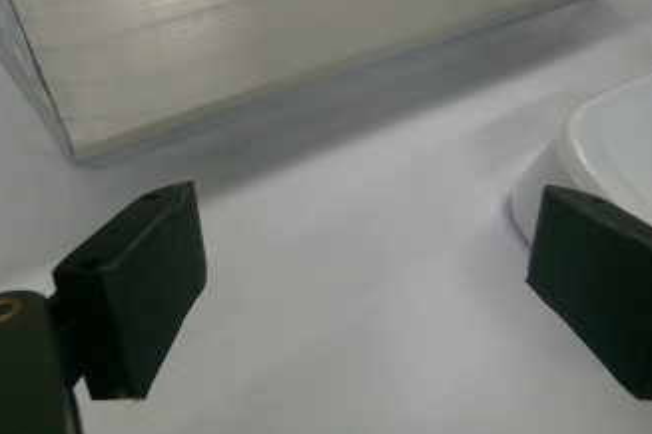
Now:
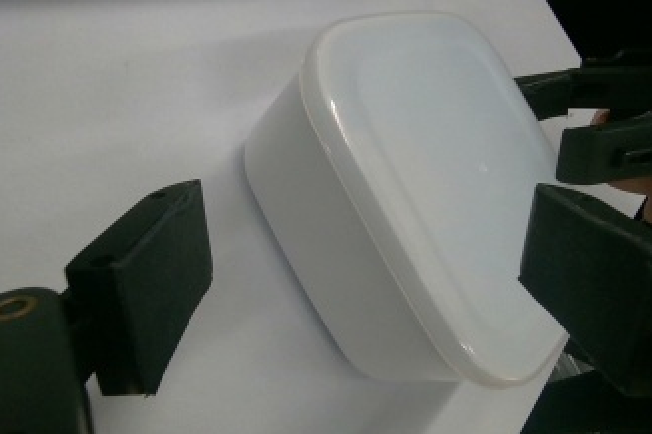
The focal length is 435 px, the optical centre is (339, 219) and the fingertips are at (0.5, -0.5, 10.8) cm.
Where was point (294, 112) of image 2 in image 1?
[547, 162]
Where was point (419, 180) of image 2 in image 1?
out of view
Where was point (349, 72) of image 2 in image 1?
[593, 128]
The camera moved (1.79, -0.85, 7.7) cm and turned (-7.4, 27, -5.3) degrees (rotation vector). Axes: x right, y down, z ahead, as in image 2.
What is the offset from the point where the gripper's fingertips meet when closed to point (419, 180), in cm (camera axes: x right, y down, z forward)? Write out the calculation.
In image 1: out of view, so can't triangulate
Depth ≈ 12.7 cm
Right of the camera = (x - centre x) · depth / focal length = (419 - 339) · 12.7 / 435 = 2.3 cm
Down from the camera = (y - centre y) · depth / focal length = (180 - 219) · 12.7 / 435 = -1.1 cm
Offset = (right, down, depth) - fingertips = (2.3, -1.1, 12.7) - (0.5, -0.5, 10.8) = (1.8, -0.6, 1.9) cm
If I closed now, would that point be between the fingertips? no
